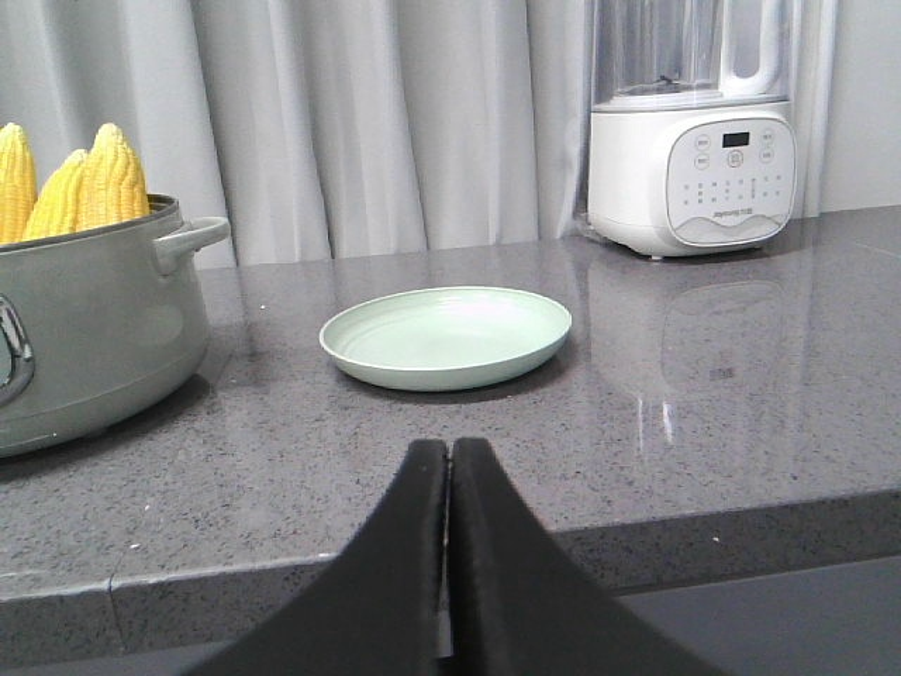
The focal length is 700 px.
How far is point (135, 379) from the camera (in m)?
0.455
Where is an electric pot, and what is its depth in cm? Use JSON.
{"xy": [104, 327], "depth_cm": 43.4}
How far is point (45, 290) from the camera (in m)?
0.409
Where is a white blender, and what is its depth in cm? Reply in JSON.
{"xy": [693, 137], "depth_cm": 73.5}
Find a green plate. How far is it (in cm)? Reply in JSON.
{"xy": [452, 337], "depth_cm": 59.3}
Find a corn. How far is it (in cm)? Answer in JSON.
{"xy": [110, 193], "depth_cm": 51.9}
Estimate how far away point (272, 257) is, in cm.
94.4
